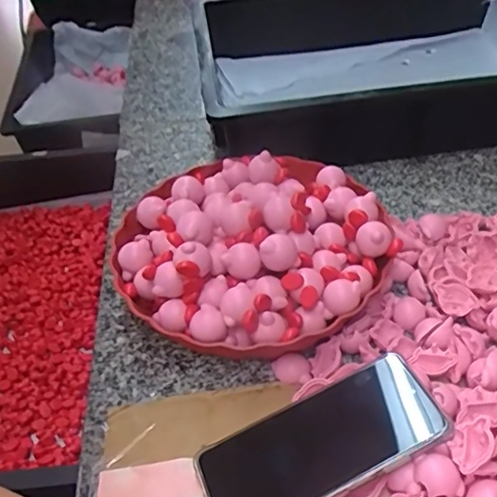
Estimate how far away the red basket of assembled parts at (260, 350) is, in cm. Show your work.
Endpoints: (107, 257), (391, 259)
Actual size ≈ 24.7 cm
Size in pixels = √((391 − 107)² + (259 − 257)²) = 284 px
Focal length ≈ 550 px
Depth = focal length × actual size ÷ size in pixels = 550 × 24.7 ÷ 284 = 47.8 cm
